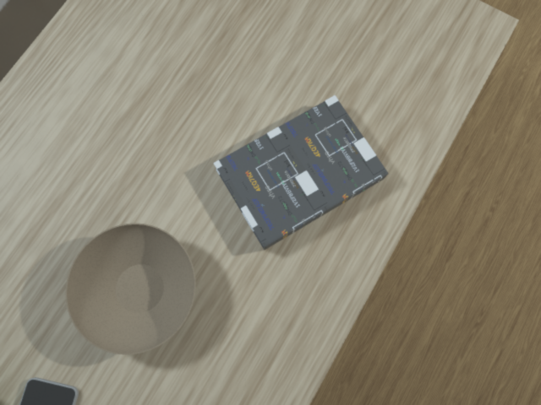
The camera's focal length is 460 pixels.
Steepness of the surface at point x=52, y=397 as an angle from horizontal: 0°
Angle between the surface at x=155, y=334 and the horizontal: 42°
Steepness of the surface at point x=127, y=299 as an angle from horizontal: 0°
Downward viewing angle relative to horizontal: 77°
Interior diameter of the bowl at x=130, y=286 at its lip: 175 millimetres
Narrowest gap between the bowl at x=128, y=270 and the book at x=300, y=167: 98 millimetres
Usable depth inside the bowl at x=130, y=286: 46 millimetres
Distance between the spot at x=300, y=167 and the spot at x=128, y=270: 299 millimetres
